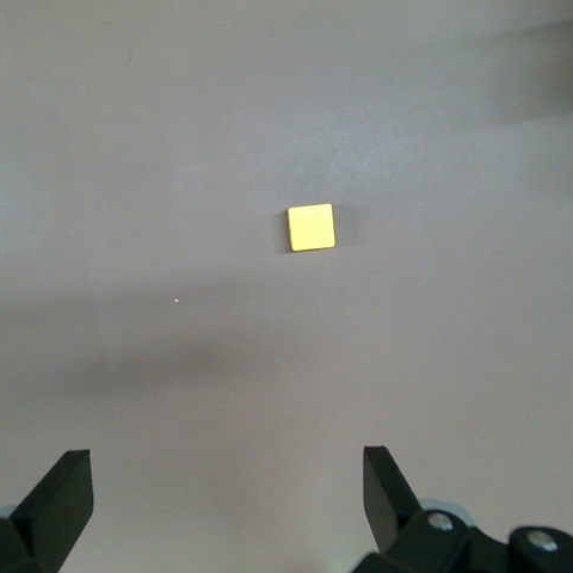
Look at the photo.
the yellow block horizontal side vs hand: right
TCP approach distance the yellow block: 0.377 m
